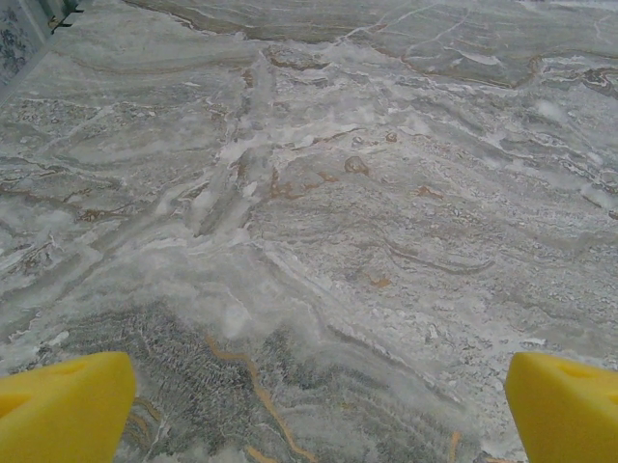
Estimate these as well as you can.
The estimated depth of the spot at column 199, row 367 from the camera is 15.0 centimetres.
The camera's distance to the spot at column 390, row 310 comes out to 16.4 centimetres.
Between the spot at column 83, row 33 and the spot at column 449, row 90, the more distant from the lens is the spot at column 83, row 33.
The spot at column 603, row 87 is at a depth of 26.3 centimetres.
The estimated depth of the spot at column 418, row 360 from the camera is 15.1 centimetres.
